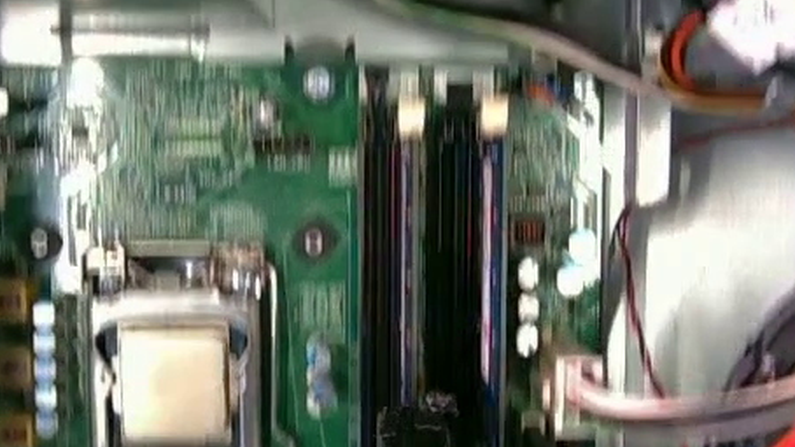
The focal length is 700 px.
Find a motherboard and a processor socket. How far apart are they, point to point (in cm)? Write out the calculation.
Motherboard: at (86, 316), depth ~ 18.7 cm
Processor socket: at (172, 400), depth ~ 18.8 cm
Gap in the image plane ~ 3.3 cm
Depth gap = 18.8 - 18.7 = 0.1 cm
Total distance = sqrt(gap in the image plane**2 + depth gap**2) = sqrt(3.3**2 + 0.1**2) = 3.3 cm
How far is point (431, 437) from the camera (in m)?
0.133
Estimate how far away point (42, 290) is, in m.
0.188
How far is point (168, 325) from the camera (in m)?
0.188
